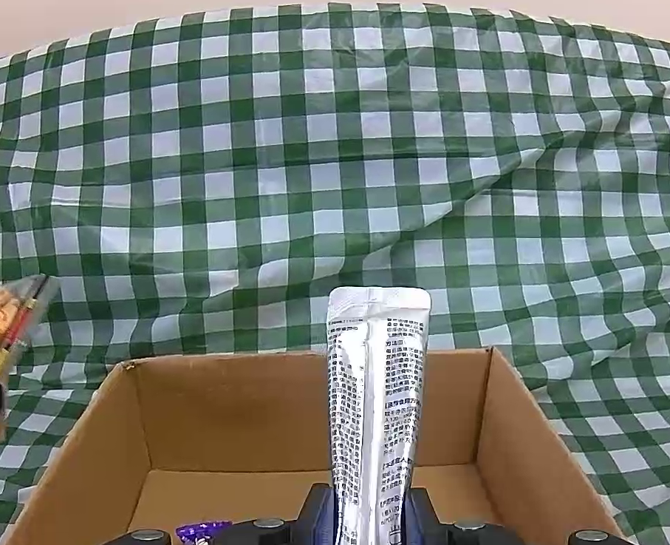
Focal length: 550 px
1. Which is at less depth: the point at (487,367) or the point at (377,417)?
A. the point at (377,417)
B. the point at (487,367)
A. the point at (377,417)
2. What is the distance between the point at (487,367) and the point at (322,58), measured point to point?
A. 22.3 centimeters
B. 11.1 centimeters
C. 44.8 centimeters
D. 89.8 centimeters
C. 44.8 centimeters
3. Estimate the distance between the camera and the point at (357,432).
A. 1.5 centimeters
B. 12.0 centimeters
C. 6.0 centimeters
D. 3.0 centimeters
B. 12.0 centimeters
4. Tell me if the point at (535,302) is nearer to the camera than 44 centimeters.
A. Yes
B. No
B. No
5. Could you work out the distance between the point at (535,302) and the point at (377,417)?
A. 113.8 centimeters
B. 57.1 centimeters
B. 57.1 centimeters
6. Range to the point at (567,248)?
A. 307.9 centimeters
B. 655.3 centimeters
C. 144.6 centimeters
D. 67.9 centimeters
D. 67.9 centimeters
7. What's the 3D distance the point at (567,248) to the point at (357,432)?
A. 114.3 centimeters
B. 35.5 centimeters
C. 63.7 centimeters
C. 63.7 centimeters
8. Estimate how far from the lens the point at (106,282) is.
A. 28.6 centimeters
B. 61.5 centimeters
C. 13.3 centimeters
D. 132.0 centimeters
B. 61.5 centimeters
